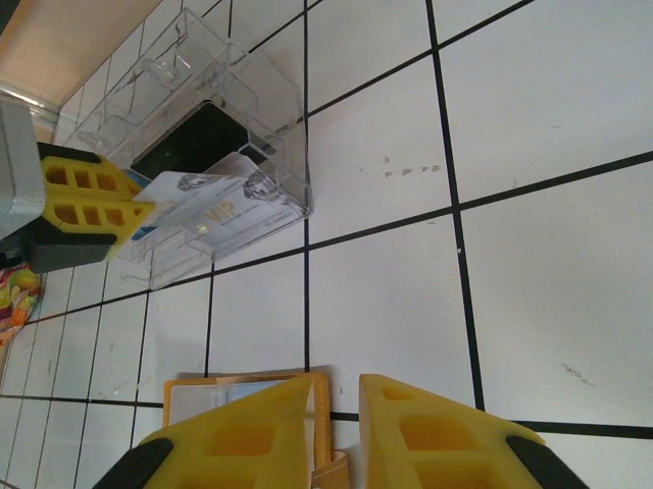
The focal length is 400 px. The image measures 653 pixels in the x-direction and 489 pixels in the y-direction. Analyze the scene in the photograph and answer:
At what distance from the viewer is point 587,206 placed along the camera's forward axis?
16.5 cm

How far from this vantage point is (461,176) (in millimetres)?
203

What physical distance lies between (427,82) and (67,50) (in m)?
0.676

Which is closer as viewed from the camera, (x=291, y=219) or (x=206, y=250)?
(x=291, y=219)

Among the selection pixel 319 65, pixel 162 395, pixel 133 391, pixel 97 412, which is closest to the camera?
pixel 319 65

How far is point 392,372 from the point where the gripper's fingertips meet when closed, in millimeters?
117

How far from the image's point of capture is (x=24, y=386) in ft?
1.738

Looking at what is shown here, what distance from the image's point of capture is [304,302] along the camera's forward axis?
0.251 metres

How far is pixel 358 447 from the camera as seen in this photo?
0.204 metres

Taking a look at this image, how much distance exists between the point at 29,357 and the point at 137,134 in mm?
442

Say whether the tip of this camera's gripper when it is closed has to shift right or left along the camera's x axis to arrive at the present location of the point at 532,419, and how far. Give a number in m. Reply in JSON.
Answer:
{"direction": "right", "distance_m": 0.080}

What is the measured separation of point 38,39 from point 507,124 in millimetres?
749

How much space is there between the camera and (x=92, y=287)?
46.3 cm

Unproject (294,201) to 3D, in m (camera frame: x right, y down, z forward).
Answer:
(-0.020, -0.030, 0.258)

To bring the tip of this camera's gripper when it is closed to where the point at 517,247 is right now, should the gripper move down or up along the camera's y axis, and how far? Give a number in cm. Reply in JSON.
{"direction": "up", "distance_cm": 3.5}

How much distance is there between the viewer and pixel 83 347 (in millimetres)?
442

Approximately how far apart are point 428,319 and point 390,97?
0.136 metres

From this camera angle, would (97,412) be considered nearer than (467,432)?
No

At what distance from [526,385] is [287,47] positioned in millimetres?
295

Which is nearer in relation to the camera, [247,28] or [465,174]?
[465,174]

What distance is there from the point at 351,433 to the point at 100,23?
0.684m

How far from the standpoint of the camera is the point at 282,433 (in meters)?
0.066

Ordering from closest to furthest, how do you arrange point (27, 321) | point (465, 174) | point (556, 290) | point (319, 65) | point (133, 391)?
point (556, 290) < point (465, 174) < point (319, 65) < point (133, 391) < point (27, 321)

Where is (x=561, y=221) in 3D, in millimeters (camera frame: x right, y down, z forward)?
(100, -12, 169)

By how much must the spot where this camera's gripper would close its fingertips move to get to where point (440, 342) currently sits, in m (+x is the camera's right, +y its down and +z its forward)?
(0.052, 0.010, 0.097)

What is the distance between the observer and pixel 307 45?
12.09 inches

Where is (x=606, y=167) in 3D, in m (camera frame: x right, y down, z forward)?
(0.115, -0.033, 0.163)
